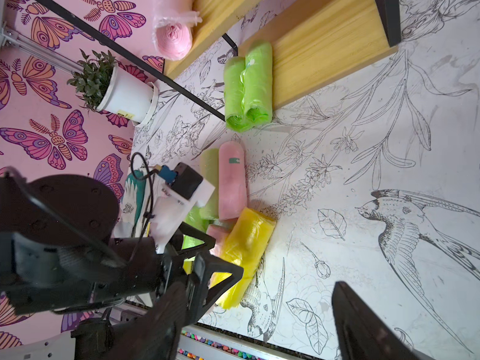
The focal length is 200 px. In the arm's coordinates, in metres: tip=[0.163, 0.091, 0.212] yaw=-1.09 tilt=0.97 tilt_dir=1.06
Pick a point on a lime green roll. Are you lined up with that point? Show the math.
Lime green roll: at (237, 125)
Spot straight below the gripper: (364, 265)
Error right in the image ≈ -0.189 m
Error up in the image ≈ 0.230 m
Image right, in the arm's axes = (cos(yaw), sin(yaw)) = (cos(-1.09), sin(-1.09)) = (0.462, -0.887)
Image up, in the arm's axes = (-sin(yaw), cos(yaw)) = (0.887, 0.462)
Move = error right × image right + error up × image up = -0.189 × (0.462, -0.887) + 0.230 × (0.887, 0.462) = (0.117, 0.274) m
Goal = tip + move = (0.163, 0.091) + (0.117, 0.274) = (0.280, 0.365) m
Length of the move = √(0.117² + 0.274²) = 0.298 m
Lined up (within 0.02 m)? 0.298 ≥ 0.02, so no
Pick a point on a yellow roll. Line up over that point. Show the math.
Yellow roll: at (245, 243)
Spot straight below the gripper: (364, 265)
Error right in the image ≈ -0.153 m
Error up in the image ≈ 0.023 m
Image right, in the arm's axes = (cos(yaw), sin(yaw)) = (cos(-1.09), sin(-1.09)) = (0.462, -0.887)
Image up, in the arm's axes = (-sin(yaw), cos(yaw)) = (0.887, 0.462)
Move = error right × image right + error up × image up = -0.153 × (0.462, -0.887) + 0.023 × (0.887, 0.462) = (-0.050, 0.146) m
Goal = tip + move = (0.163, 0.091) + (-0.050, 0.146) = (0.113, 0.237) m
Length of the move = √((-0.050)² + 0.146²) = 0.154 m
Already lined up (within 0.02 m)? 0.154 ≥ 0.02, so no
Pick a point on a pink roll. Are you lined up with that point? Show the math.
Pink roll: at (231, 153)
Spot straight below the gripper: (364, 265)
Error right in the image ≈ -0.193 m
Error up in the image ≈ 0.172 m
Image right, in the arm's axes = (cos(yaw), sin(yaw)) = (cos(-1.09), sin(-1.09)) = (0.462, -0.887)
Image up, in the arm's axes = (-sin(yaw), cos(yaw)) = (0.887, 0.462)
Move = error right × image right + error up × image up = -0.193 × (0.462, -0.887) + 0.172 × (0.887, 0.462) = (0.063, 0.251) m
Goal = tip + move = (0.163, 0.091) + (0.063, 0.251) = (0.226, 0.342) m
Length of the move = √(0.063² + 0.251²) = 0.259 m
Lined up (within 0.02 m)? 0.259 ≥ 0.02, so no
